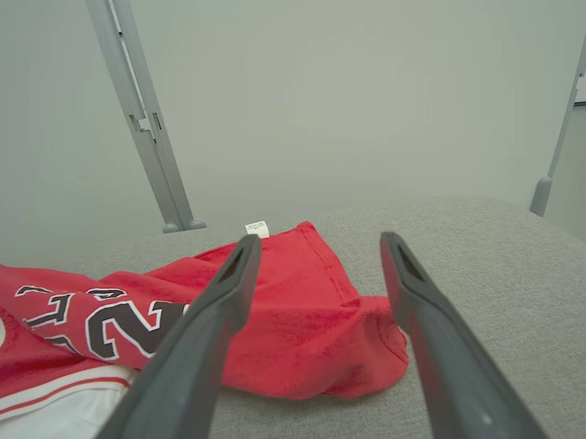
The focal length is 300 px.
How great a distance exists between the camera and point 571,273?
0.28 meters

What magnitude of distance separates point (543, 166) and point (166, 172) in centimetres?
95.4

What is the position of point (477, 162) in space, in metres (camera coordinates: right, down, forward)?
(0.468, -0.144, 0.734)

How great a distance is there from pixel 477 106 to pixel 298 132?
1.385 ft

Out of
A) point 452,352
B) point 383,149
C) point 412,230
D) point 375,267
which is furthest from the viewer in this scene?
point 383,149

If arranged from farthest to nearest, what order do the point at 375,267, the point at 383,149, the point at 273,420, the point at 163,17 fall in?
the point at 383,149, the point at 163,17, the point at 375,267, the point at 273,420

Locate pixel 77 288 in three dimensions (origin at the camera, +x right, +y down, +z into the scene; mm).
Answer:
(-208, 67, 296)

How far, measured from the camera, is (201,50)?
59.9 centimetres

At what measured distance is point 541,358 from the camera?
0.679 feet

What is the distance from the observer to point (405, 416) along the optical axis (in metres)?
0.19

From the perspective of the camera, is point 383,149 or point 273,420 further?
point 383,149

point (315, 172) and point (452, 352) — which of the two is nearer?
point (452, 352)

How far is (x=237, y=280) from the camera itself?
0.287 ft

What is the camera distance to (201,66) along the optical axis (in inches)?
24.05

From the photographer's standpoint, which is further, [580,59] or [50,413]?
[580,59]

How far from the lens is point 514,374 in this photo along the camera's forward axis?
198mm

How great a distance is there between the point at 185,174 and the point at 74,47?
0.31m

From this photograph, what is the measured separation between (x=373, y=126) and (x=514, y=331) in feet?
1.79

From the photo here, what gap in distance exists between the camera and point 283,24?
1.914 feet

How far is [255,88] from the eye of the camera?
2.083 feet

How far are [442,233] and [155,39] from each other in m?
0.62

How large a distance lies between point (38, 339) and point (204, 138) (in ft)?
1.67

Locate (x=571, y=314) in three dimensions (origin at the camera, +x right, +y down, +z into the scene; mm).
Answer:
(237, 82, 237)
